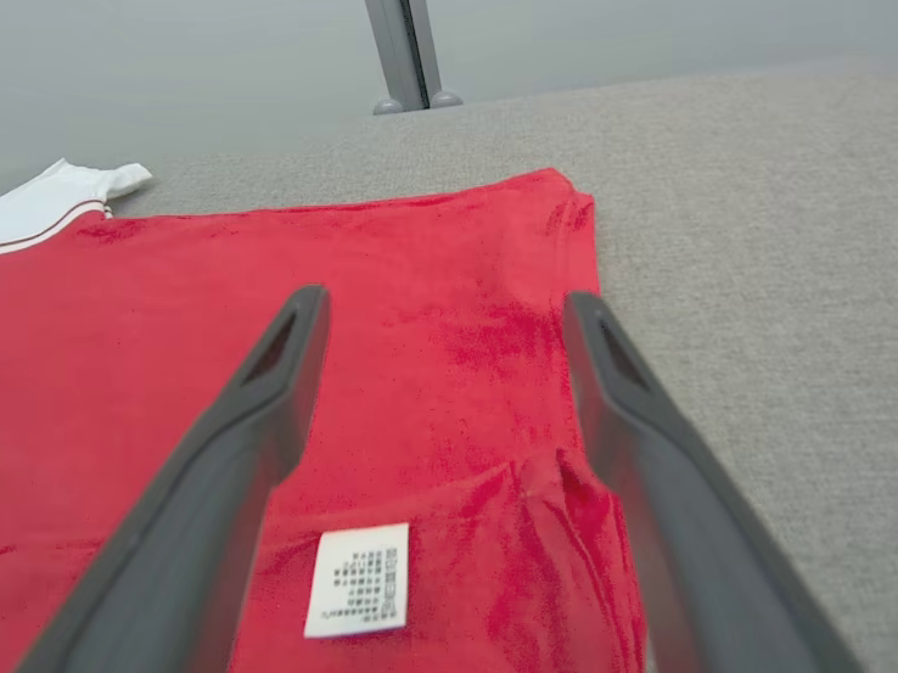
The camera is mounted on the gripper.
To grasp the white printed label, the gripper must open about 25 millimeters.
